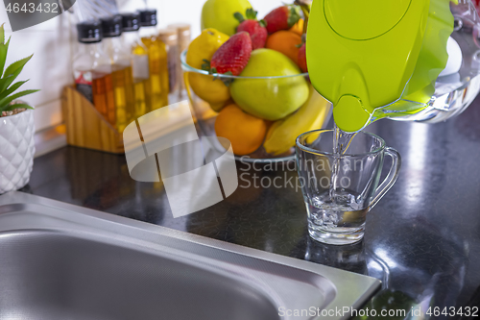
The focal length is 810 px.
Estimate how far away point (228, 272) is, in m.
0.83
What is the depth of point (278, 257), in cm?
85.4
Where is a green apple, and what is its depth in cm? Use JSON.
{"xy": [272, 88], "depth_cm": 100.8}
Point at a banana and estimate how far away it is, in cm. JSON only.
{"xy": [297, 124], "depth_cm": 104.3}
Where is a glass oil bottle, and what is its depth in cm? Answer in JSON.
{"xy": [119, 72], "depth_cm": 110.9}
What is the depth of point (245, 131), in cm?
104.0
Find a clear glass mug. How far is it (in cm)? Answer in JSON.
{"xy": [348, 183], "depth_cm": 87.7}
